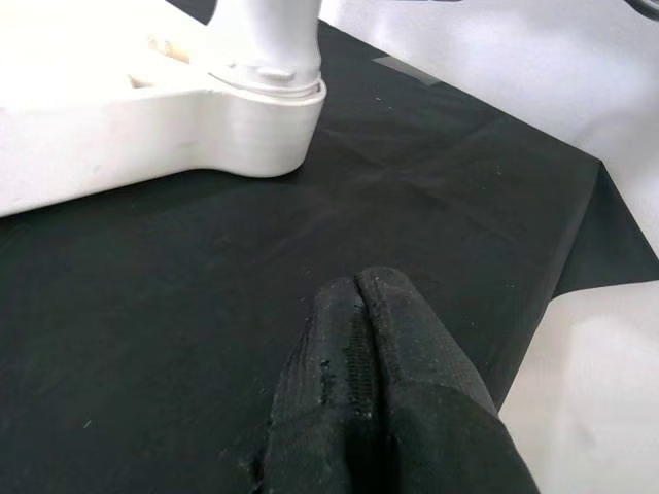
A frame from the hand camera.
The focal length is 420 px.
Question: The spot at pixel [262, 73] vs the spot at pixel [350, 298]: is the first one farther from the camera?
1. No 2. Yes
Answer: 2

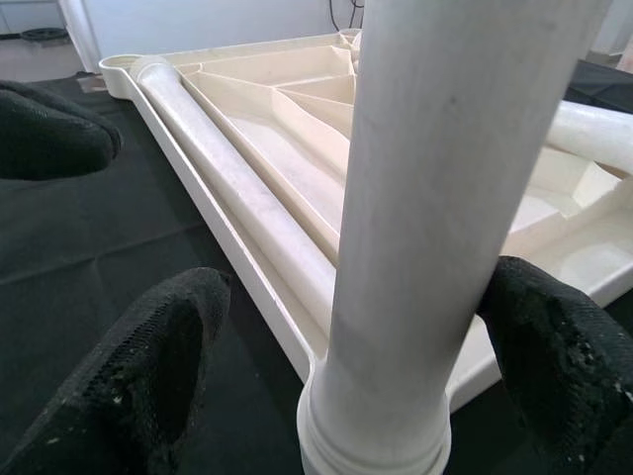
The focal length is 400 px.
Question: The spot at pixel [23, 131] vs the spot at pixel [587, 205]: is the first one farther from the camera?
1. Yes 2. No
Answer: 2

